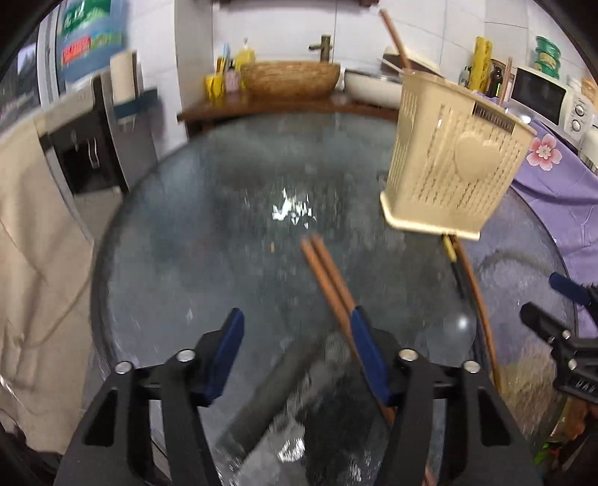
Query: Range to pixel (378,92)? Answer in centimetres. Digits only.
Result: 60.0
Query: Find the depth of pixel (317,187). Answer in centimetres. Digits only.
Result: 27.5
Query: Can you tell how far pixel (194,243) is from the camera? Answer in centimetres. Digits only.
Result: 20.7
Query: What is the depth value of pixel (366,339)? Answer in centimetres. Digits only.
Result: 8.8
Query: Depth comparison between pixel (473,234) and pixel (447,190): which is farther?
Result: pixel (473,234)
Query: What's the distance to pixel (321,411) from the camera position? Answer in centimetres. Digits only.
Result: 11.7
